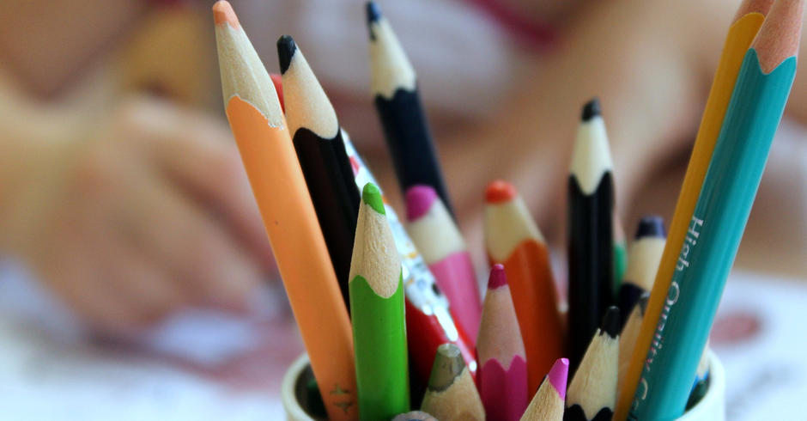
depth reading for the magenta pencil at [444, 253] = 0.185 meters
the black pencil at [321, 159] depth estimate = 0.157 meters
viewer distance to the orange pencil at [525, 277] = 0.181 meters
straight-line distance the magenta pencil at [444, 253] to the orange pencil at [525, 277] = 0.015 meters
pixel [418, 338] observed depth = 0.168 meters
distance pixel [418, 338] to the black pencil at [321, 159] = 0.033 meters
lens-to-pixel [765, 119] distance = 0.141 meters
